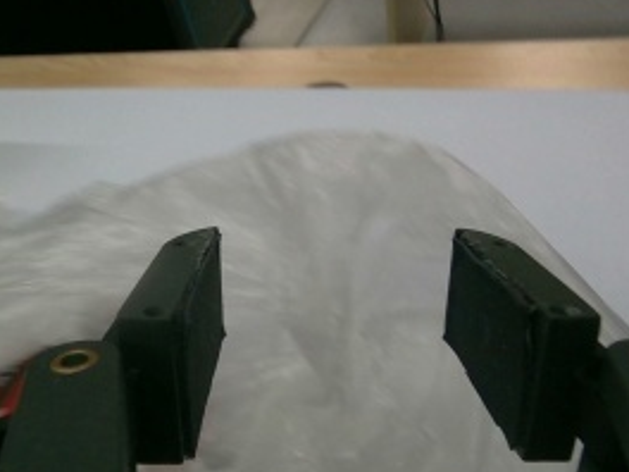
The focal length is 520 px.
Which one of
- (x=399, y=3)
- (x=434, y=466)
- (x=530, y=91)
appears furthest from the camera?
(x=399, y=3)

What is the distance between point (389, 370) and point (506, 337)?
12.5 centimetres

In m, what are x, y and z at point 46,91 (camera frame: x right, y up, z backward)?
(-0.236, 0.127, -0.454)

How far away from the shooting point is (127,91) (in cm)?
42.2

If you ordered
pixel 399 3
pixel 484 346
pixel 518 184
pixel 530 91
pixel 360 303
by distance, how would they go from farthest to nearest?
pixel 399 3
pixel 530 91
pixel 518 184
pixel 360 303
pixel 484 346

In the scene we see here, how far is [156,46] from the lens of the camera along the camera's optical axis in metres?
1.54

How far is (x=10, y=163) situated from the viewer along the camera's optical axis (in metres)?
0.37

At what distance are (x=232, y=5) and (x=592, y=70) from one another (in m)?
1.80

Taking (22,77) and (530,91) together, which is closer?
(530,91)

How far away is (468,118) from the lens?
31.5 cm

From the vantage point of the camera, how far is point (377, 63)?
42.5 cm

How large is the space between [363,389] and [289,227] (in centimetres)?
10.0

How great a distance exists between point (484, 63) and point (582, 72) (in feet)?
0.22

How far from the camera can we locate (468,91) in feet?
1.10

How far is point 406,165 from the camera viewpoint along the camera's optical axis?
0.29m

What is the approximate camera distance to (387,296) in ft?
0.74

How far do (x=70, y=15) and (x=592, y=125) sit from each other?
1422mm

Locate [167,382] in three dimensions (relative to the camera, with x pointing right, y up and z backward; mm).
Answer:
(-21, -21, -72)

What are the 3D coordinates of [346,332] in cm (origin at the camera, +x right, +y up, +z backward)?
(1.3, -4.0, -21.6)

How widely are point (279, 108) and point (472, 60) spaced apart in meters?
0.16

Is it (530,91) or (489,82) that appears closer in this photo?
(530,91)

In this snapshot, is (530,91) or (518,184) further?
(530,91)

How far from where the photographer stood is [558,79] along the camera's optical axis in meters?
0.36
